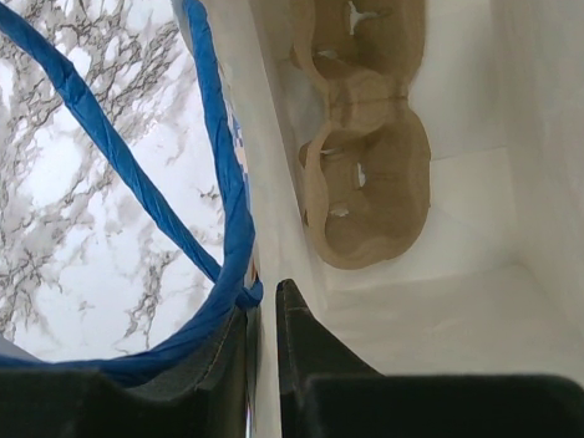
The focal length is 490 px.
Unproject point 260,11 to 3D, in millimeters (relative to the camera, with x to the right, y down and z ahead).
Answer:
(-22, -144, 340)

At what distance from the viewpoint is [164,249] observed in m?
0.425

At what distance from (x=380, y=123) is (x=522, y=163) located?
10.3 cm

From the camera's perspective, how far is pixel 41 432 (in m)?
0.031

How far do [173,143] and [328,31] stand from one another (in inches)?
5.95

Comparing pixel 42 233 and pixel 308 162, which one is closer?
pixel 308 162

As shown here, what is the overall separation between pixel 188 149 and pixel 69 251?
0.515 feet

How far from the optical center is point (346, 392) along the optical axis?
0.110 ft

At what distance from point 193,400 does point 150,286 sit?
1.298 feet

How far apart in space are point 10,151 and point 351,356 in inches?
17.18

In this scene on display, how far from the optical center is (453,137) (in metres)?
0.353

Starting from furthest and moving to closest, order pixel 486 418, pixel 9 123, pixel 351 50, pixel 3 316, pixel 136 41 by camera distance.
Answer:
pixel 3 316, pixel 9 123, pixel 136 41, pixel 351 50, pixel 486 418

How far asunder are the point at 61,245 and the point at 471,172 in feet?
1.177

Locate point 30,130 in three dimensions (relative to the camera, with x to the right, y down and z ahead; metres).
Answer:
(-0.226, -0.077, 0.417)

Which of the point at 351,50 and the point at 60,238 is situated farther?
the point at 60,238

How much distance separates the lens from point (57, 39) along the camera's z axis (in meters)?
0.390

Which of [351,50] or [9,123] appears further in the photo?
[9,123]

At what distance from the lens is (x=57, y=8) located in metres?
0.383

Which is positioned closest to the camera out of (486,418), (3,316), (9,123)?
(486,418)

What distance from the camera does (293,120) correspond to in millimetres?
371

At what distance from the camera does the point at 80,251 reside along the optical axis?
44.2 cm

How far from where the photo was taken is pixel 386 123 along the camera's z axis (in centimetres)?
32.8

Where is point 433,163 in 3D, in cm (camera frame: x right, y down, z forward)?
(10.4, -4.1, 36.1)
